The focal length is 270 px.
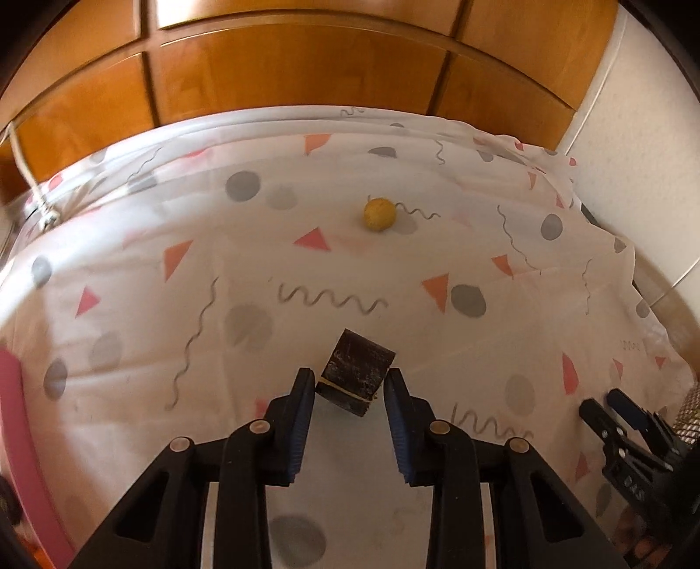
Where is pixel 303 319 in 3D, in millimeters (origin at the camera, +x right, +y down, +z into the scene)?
(-26, 8, 156)

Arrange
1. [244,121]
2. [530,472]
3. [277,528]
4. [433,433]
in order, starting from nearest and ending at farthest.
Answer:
1. [530,472]
2. [433,433]
3. [277,528]
4. [244,121]

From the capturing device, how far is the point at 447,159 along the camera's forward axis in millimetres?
247

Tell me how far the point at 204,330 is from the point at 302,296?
6.4 centimetres

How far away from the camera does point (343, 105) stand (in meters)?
0.287

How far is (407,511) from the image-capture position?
0.106 meters

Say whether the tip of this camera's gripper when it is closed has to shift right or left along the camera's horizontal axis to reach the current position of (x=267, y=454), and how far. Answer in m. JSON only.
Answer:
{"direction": "left", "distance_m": 0.023}

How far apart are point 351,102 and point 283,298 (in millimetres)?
298

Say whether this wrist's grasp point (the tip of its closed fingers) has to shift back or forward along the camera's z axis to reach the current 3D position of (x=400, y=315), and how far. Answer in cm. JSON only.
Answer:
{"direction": "forward", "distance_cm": 3.7}

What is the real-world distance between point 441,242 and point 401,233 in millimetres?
35

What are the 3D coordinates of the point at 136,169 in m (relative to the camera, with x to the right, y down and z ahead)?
(-0.232, -0.149, 0.198)

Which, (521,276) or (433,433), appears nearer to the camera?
(433,433)

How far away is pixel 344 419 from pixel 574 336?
222 mm

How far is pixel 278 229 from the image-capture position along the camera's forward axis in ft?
0.621

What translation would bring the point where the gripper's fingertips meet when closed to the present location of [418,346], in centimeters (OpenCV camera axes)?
(4.3, -1.0, 2.7)

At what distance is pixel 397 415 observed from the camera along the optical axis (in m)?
0.085

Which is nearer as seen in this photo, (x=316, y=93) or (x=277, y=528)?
(x=277, y=528)

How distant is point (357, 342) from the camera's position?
4.44 inches

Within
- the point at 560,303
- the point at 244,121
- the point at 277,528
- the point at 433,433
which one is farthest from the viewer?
the point at 244,121

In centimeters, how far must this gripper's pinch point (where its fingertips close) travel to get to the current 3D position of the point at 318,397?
2.0

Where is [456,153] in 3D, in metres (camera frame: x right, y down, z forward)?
(0.122, -0.168, 0.247)

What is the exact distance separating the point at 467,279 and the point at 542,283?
3.83 inches

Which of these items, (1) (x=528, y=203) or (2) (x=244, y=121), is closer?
(1) (x=528, y=203)

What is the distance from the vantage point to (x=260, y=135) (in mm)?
230

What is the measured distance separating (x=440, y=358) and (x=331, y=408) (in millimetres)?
72

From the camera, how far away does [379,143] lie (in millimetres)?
230

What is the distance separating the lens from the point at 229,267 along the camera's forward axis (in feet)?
0.545
